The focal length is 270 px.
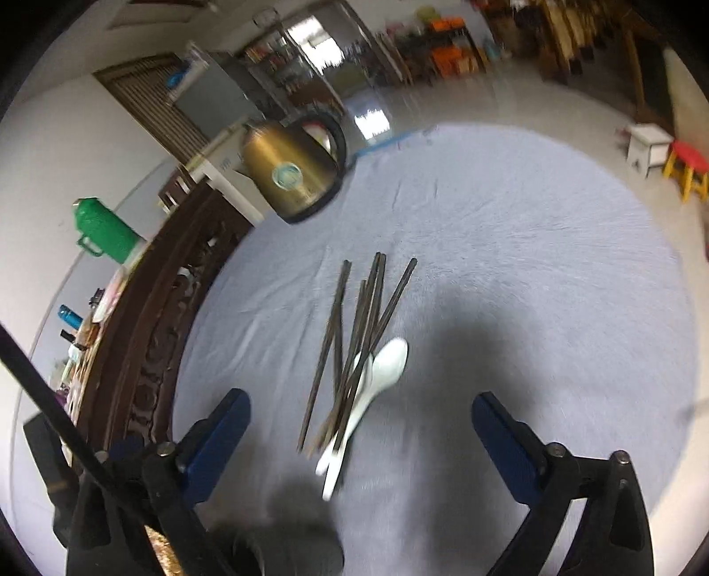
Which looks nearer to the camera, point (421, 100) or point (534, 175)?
point (534, 175)

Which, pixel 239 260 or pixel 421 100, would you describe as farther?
pixel 421 100

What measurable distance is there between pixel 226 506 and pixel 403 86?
183.54 inches

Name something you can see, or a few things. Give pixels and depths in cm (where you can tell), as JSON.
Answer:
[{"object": "dark metal cup", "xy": [293, 545]}, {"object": "grey cloth table", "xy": [532, 266], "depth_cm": 22.9}]

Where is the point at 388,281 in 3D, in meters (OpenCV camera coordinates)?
(0.035, -0.035, 0.318)

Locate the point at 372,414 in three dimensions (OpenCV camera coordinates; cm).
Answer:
(1.2, 9.6, 24.2)

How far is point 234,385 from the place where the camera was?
14.55 inches

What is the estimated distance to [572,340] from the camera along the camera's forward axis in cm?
17.7

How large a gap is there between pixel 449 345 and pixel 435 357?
1.7 centimetres

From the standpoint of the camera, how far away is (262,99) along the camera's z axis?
2.165 metres

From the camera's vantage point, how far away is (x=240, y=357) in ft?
1.301

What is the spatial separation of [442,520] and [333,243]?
0.390m

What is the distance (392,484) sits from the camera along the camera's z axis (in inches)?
7.73

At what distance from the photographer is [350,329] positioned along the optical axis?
310 mm

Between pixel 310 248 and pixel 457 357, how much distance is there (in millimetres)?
312

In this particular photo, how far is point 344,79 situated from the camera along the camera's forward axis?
10.902ft

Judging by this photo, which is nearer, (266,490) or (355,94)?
(266,490)

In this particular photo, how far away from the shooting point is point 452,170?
36.9 centimetres
